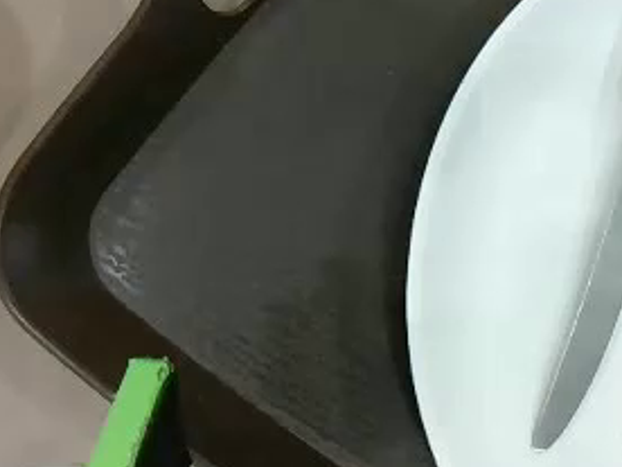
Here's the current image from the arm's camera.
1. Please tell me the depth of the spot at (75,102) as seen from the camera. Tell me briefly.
About 0.228 m from the camera.
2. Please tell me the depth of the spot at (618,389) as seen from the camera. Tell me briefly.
It's 0.238 m away.
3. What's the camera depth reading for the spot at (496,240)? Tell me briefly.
Approximately 0.230 m.
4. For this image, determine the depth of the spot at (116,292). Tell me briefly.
The spot at (116,292) sits about 0.239 m away.
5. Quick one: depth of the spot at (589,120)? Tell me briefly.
Depth: 0.234 m.
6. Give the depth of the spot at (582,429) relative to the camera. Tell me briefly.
The camera is 0.235 m from the spot at (582,429).
